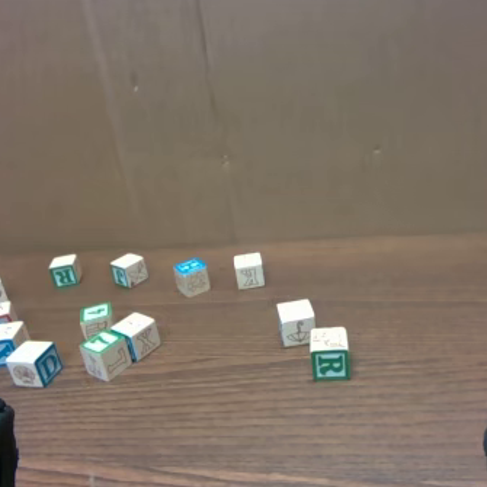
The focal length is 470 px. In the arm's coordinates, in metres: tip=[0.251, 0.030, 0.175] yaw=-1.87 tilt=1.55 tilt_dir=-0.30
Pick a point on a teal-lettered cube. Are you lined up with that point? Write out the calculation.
Teal-lettered cube: pixel (329, 339)
Going straight down, the gripper lands: below the image
Offset right in the image ≈ 0.034 m
Offset up in the image ≈ 0.240 m
Image right, in the arm's axes = (cos(yaw), sin(yaw)) = (cos(-1.87), sin(-1.87)) = (-0.295, -0.956)
Image up, in the arm's axes = (-sin(yaw), cos(yaw)) = (0.956, -0.295)
Move = offset right * image right + offset up * image up = 0.034 * (-0.295, -0.956) + 0.240 * (0.956, -0.295) = (0.219, -0.103) m
Target = tip + move = (0.251, 0.030) + (0.219, -0.103) = (0.470, -0.073) m
Length of the move = sqrt(0.219^2 + (-0.103)^2) = 0.242 m
Lined up (within 0.02 m)? 0.242 >= 0.02, so no
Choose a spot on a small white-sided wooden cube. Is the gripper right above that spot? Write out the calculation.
Small white-sided wooden cube: pixel (297, 313)
Going straight down, the gripper lands: below the image
Offset right in the image ≈ 0.011 m
Offset up in the image ≈ 0.285 m
Image right, in the arm's axes = (cos(yaw), sin(yaw)) = (cos(-1.87), sin(-1.87)) = (-0.295, -0.956)
Image up, in the arm's axes = (-sin(yaw), cos(yaw)) = (0.956, -0.295)
Move = offset right * image right + offset up * image up = 0.011 * (-0.295, -0.956) + 0.285 * (0.956, -0.295) = (0.269, -0.095) m
Target = tip + move = (0.251, 0.030) + (0.269, -0.095) = (0.520, -0.065) m
Length of the move = sqrt(0.269^2 + (-0.095)^2) = 0.285 m
Lined up (within 0.02 m)? 0.285 >= 0.02, so no
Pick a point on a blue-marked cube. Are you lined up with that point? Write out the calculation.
Blue-marked cube: pixel (6, 336)
Going straight down, the gripper lands: below the image
Offset right in the image ≈ -0.268 m
Offset up in the image ≈ 0.300 m
Image right, in the arm's axes = (cos(yaw), sin(yaw)) = (cos(-1.87), sin(-1.87)) = (-0.295, -0.956)
Image up, in the arm's axes = (-sin(yaw), cos(yaw)) = (0.956, -0.295)
Move = offset right * image right + offset up * image up = -0.268 * (-0.295, -0.956) + 0.300 * (0.956, -0.295) = (0.366, 0.168) m
Target = tip + move = (0.251, 0.030) + (0.366, 0.168) = (0.617, 0.198) m
Length of the move = sqrt(0.366^2 + 0.168^2) = 0.403 m
Lined up (within 0.02 m)? 0.403 >= 0.02, so no
